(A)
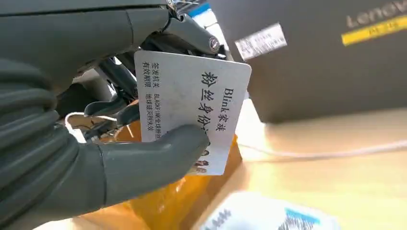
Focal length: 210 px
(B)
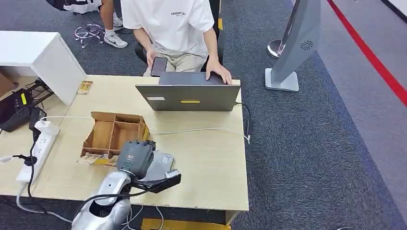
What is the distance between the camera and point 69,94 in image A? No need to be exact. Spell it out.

Seven hundred thirty-nine millimetres

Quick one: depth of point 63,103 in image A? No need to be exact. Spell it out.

Seven hundred twenty-nine millimetres

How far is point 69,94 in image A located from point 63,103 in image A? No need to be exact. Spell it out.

Thirty-six millimetres

